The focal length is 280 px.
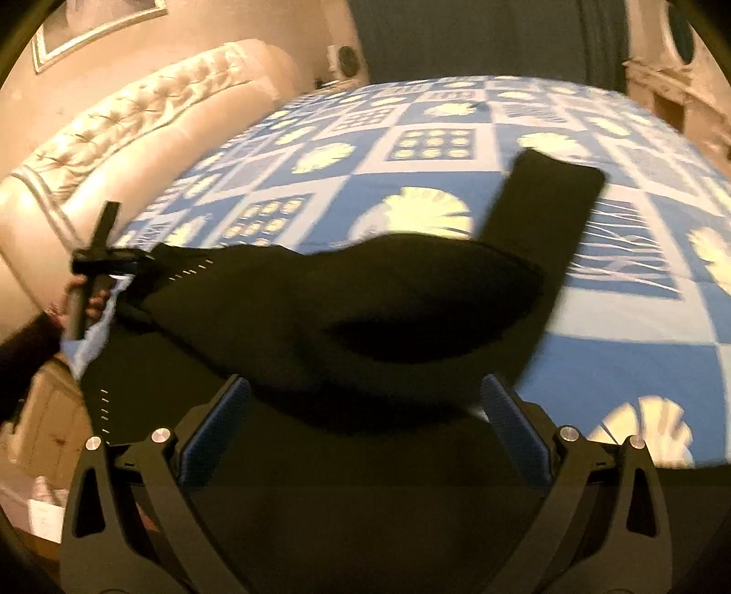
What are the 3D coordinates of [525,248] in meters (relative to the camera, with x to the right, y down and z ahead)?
(0.136, -0.039, 0.211)

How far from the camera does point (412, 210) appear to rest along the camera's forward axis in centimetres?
29.2

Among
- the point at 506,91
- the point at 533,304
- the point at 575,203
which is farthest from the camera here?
the point at 506,91

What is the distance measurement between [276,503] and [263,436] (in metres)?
0.046

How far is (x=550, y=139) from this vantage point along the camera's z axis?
1.168 feet

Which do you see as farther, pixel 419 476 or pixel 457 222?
pixel 457 222

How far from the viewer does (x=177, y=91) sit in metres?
0.780

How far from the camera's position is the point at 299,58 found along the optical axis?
1.372m

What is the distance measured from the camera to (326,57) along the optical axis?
1756mm

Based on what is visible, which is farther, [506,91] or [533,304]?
[506,91]

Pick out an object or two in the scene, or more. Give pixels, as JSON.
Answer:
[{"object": "cream tufted headboard", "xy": [114, 124]}, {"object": "blue patterned bedspread", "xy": [616, 347]}]

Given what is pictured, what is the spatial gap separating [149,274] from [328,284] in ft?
1.113

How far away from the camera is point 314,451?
144mm

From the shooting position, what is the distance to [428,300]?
0.486 ft

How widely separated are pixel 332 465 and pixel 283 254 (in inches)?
8.15

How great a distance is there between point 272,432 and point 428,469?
0.098 metres

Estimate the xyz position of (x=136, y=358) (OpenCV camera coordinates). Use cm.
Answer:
(-26.2, 7.3, 23.6)

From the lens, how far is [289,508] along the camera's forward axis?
12.1 cm
